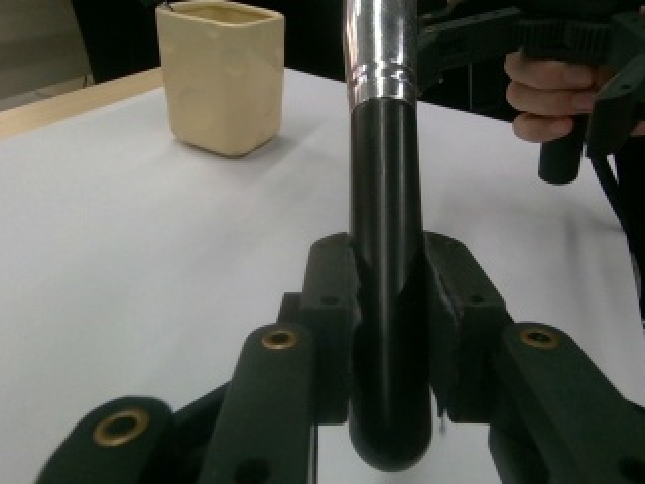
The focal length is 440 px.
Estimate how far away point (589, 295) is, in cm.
29.2
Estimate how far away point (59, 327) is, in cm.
21.7
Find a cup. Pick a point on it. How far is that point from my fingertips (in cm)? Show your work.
Where the fingertips would meet: pixel (380, 271), depth ≈ 11.4 cm
Cup: pixel (218, 35), depth ≈ 31.3 cm
Ahead = object depth - fingertip depth = 31.3 - 11.4 = 19.9 cm
Right of the fingertips ≈ -9.9 cm
Down from the fingertips ≈ -15.7 cm
Distance = sqrt(ahead^2 + right^2 + down^2) = sqrt(19.9^2 + (-9.9)^2 + (-15.7)^2) = 27.2 cm
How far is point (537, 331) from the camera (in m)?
0.069
